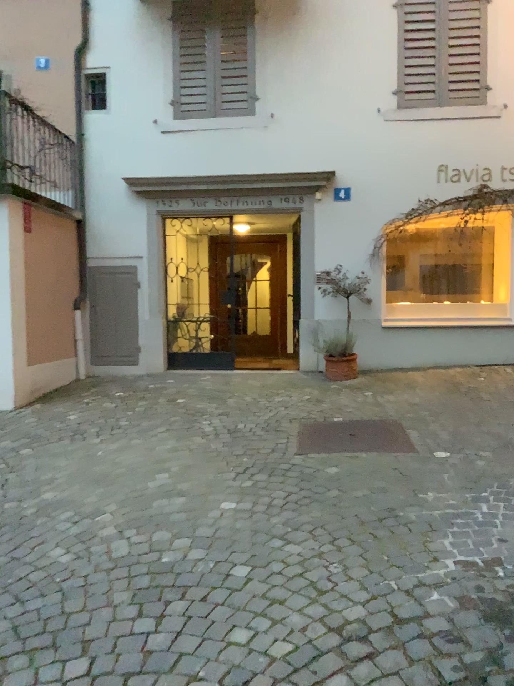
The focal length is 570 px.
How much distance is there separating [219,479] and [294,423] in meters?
1.24

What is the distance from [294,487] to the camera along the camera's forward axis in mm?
3410

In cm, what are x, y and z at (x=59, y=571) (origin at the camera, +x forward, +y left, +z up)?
(267, 92, -110)

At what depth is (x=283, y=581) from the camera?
2.39 metres

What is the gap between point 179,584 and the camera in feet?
8.06

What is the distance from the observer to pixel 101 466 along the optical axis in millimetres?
3967

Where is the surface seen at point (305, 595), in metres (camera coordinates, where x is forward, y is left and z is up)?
(2.28, -0.20, -1.04)

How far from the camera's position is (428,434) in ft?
13.7

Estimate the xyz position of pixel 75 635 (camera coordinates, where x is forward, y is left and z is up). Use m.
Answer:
(2.19, 0.70, -1.15)

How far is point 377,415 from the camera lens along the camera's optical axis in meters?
4.76

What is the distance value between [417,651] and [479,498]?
1328 millimetres

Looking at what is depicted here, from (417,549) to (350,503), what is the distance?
0.61 metres

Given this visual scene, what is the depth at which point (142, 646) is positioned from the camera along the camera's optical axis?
2.08m

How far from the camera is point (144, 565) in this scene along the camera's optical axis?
264 centimetres

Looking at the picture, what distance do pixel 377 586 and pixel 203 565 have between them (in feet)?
2.60

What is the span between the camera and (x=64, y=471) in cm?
390
